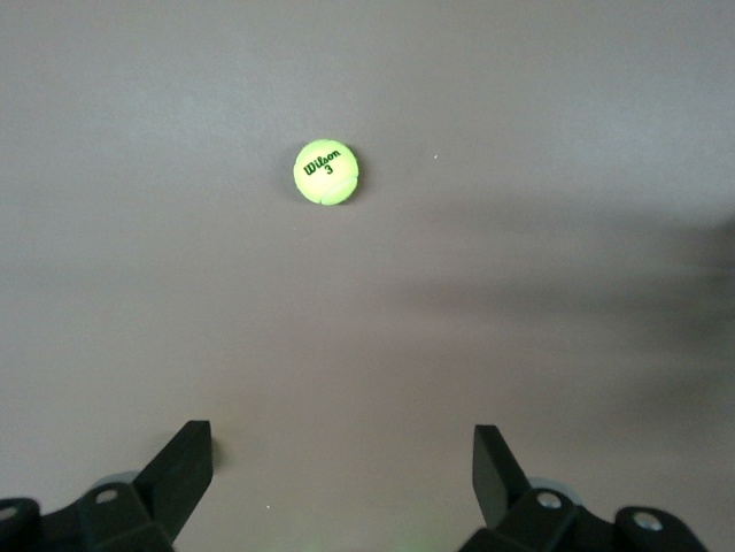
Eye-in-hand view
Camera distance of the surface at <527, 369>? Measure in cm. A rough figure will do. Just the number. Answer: 57
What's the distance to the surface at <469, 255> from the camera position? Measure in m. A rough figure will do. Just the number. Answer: 0.53
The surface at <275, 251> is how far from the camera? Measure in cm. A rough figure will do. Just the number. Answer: 54
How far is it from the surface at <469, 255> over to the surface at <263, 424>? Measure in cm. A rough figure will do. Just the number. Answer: 35
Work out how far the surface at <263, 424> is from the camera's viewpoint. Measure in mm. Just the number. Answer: 599
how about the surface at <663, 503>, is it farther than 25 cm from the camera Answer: Yes.
